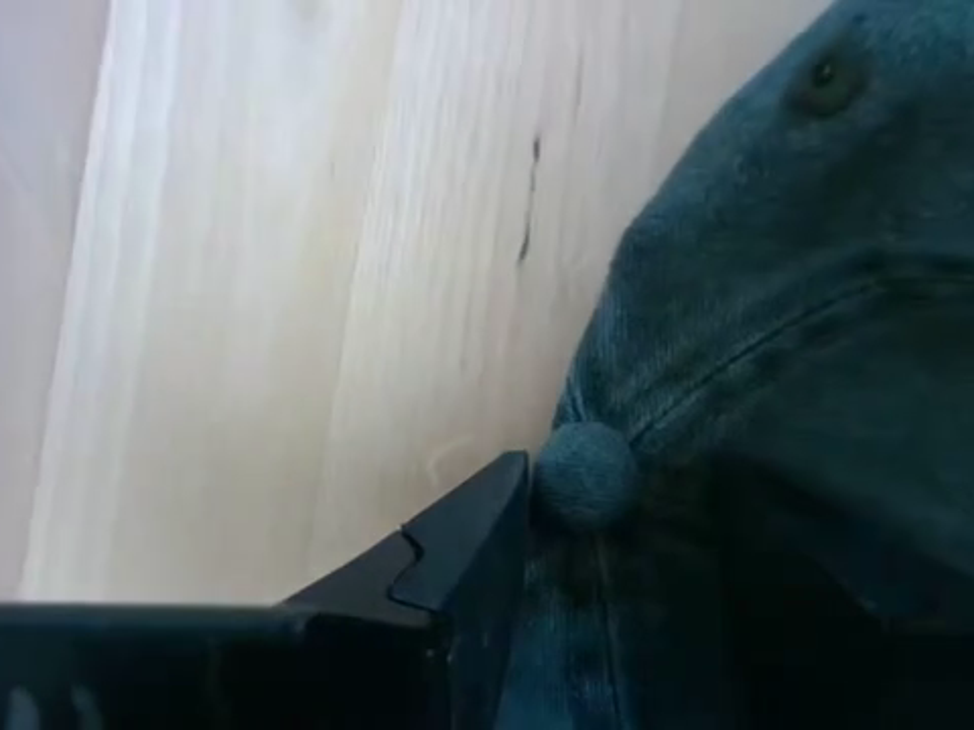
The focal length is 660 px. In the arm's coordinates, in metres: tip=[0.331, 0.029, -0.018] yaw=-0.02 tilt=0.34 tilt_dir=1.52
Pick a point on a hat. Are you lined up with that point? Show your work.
Hat: pixel (887, 384)
Spot straight below the gripper: (622, 486)
Gap right in the image ~ 0.036 m
Gap up in the image ~ 0.017 m
Image right, in the arm's axes = (cos(yaw), sin(yaw)) = (cos(-0.02), sin(-0.02)) = (1.000, -0.020)
Image up, in the arm's axes = (-sin(yaw), cos(yaw)) = (0.020, 1.000)
Move = gap right * image right + gap up * image up = 0.036 * (1.000, -0.020) + 0.017 * (0.020, 1.000) = (0.036, 0.016) m
Goal = tip + move = (0.331, 0.029) + (0.036, 0.016) = (0.367, 0.045) m
Distance to move = sqrt(0.036**2 + 0.016**2) = 0.039 m
Lined up (within 0.02 m)? 0.039 >= 0.02, so no
